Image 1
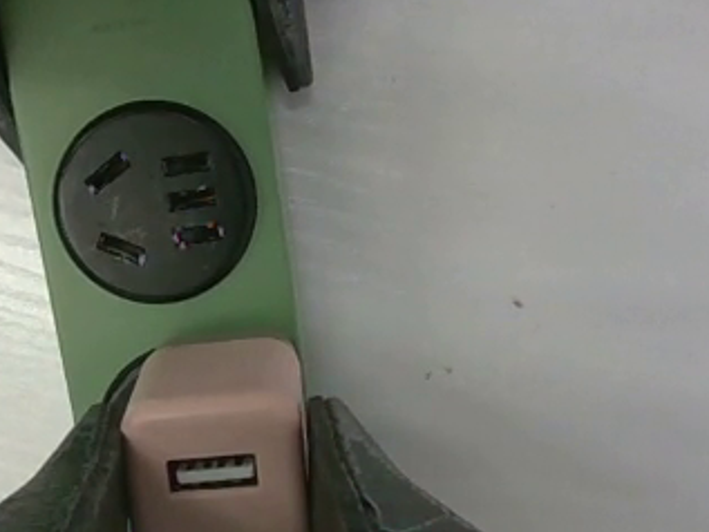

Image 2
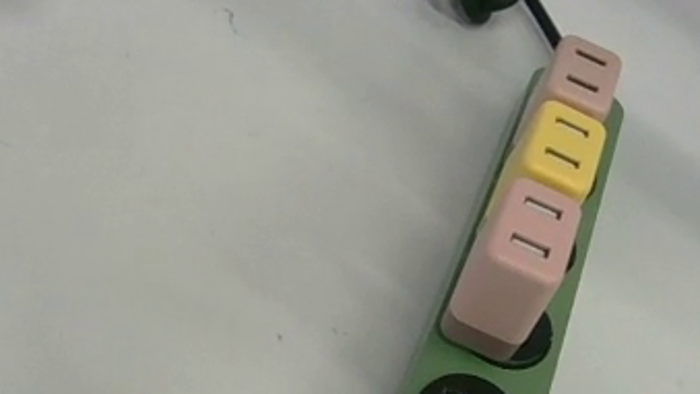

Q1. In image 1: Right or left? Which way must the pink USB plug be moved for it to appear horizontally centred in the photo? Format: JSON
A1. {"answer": "right"}

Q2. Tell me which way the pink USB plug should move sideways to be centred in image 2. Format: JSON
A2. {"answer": "left"}

